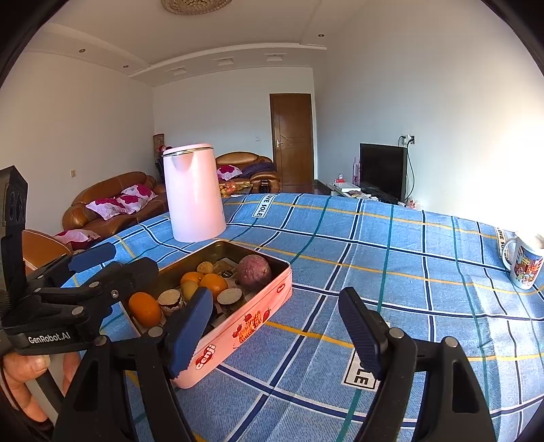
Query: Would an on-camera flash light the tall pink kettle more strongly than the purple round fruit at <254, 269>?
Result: no
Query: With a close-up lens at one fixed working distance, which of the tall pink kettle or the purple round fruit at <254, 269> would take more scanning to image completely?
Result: the tall pink kettle
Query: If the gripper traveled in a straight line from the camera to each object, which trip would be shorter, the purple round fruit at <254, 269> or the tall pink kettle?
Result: the purple round fruit
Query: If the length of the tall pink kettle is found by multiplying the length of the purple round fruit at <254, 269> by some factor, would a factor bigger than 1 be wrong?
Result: no
